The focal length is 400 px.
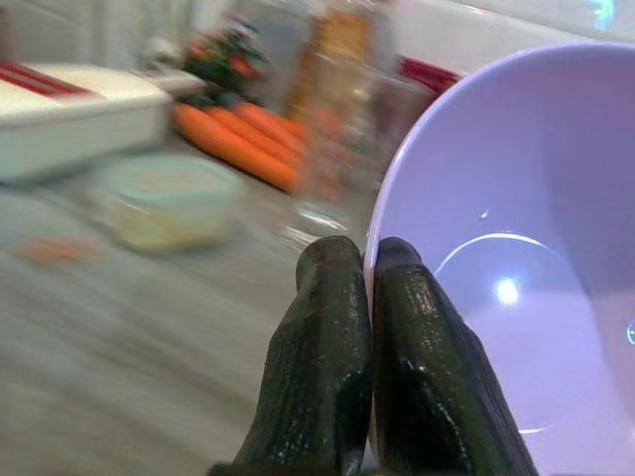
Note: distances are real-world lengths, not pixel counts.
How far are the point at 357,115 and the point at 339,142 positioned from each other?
2.4 centimetres

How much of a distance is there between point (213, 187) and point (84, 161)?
15.1 cm

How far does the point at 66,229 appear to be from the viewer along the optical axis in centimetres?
27.6

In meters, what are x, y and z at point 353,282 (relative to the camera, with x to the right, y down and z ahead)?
(0.006, 0.009, 0.073)

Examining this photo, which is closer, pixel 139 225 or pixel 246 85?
pixel 139 225

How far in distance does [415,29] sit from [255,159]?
0.36 metres

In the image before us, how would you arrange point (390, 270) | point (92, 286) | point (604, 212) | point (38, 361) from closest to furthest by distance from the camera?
point (390, 270) < point (604, 212) < point (38, 361) < point (92, 286)

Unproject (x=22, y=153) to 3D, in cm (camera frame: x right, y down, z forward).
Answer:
(-21.7, -6.0, 29.3)

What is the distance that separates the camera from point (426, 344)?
0.06 meters

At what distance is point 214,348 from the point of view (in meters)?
0.22

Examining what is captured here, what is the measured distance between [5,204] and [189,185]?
0.13 meters

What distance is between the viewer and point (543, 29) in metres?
0.55

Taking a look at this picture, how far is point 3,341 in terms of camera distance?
0.19 meters

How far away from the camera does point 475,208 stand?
0.13 m

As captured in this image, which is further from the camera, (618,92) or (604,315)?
(604,315)

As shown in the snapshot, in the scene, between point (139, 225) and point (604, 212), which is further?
point (139, 225)

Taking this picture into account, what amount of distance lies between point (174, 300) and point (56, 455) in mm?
102

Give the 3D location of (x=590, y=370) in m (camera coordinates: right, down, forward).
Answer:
(0.090, 0.045, 0.133)

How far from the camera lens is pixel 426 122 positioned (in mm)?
88

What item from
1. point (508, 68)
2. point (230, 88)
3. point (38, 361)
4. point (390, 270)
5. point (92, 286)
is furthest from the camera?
point (230, 88)

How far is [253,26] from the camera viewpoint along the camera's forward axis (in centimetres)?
59.1

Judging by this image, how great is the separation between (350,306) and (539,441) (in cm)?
10.1

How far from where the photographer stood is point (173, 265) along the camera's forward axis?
0.28 m
